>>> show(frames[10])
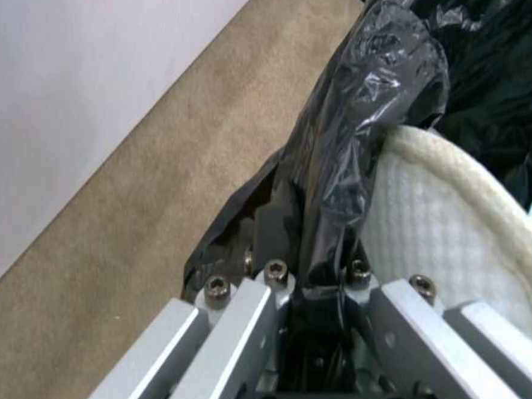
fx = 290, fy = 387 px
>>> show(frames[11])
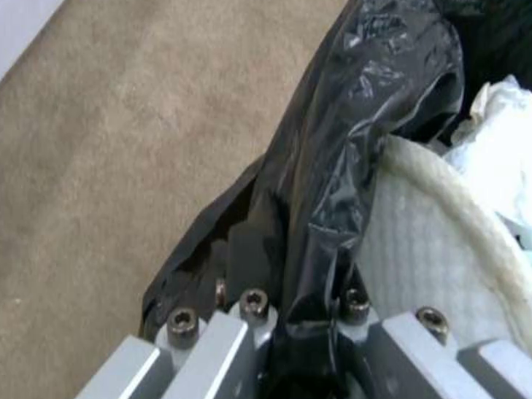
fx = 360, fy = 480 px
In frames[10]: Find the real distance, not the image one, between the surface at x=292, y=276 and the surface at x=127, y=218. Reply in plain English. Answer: 501 millimeters
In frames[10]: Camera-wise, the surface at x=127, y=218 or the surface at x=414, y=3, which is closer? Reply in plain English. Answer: Looks like the surface at x=414, y=3.
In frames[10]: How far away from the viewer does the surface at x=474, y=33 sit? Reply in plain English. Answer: That's 153 millimeters.
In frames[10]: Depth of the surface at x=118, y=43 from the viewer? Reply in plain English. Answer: Roughly 438 millimeters.
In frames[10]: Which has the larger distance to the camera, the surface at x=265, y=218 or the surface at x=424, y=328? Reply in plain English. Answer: The surface at x=265, y=218 sits farther back.
